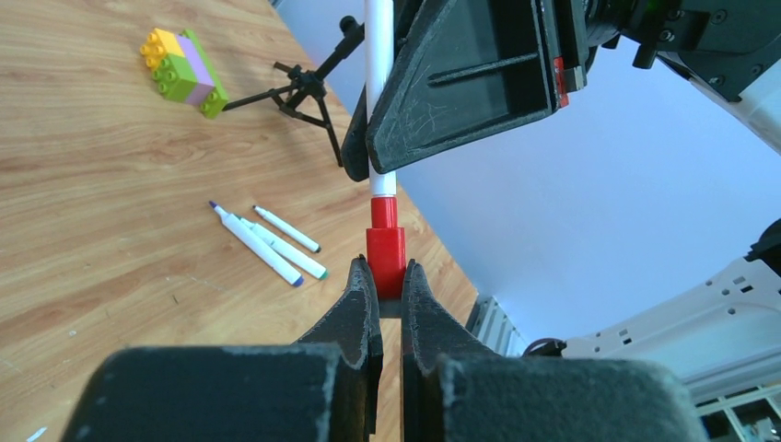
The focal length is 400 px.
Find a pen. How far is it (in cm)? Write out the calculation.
Pixel: (231, 223)
Endpoints: (209, 202), (300, 283)
Apparent size = √((300 - 209)² + (283 - 202)²) = 122 px
Real size ≈ 11.1 cm
Distance from the camera = focal length × real size / apparent size = 400 × 11.1 / 122 = 36.4 cm
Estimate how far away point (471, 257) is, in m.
0.761
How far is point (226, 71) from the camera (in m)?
0.493
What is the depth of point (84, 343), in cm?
23.2
